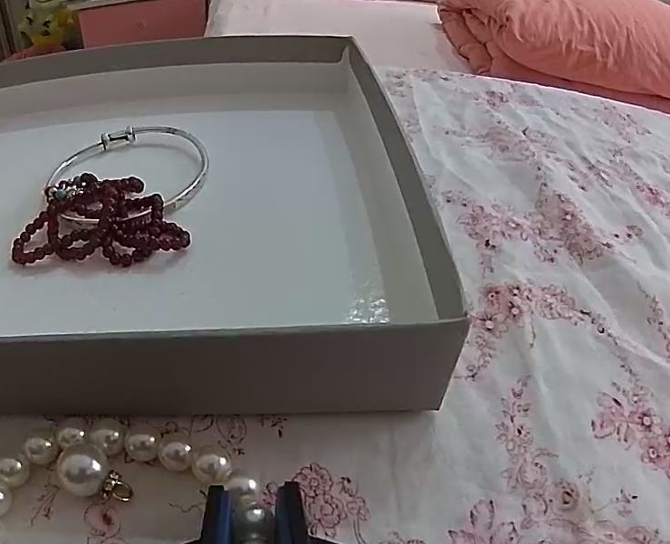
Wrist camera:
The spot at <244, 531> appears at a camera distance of 4.3 inches.
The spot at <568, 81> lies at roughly 39.7 inches from the camera.
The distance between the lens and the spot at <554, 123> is 11.8 inches.
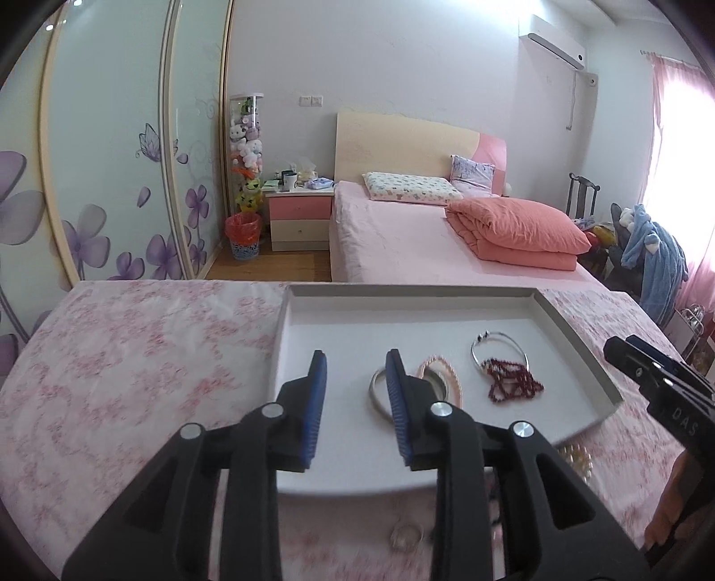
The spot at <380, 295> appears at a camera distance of 11.9 inches.
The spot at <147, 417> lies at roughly 6.5 inches from the camera.
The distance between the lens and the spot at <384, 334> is 11.1 inches.
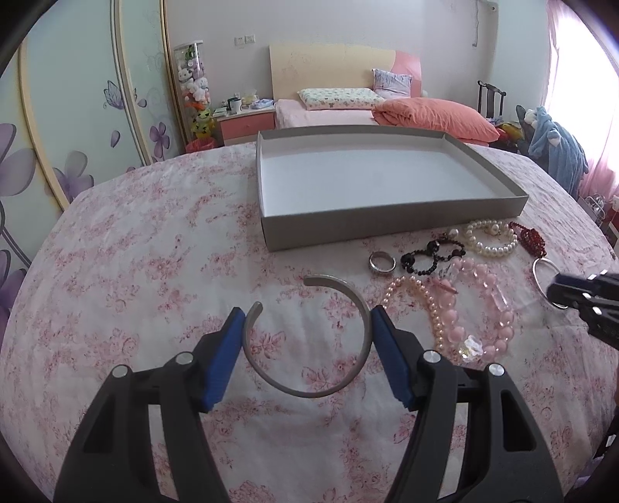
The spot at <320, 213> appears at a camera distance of 6.6 inches.
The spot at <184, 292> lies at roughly 6.4 inches from the camera.
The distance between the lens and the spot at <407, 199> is 9.3 inches.
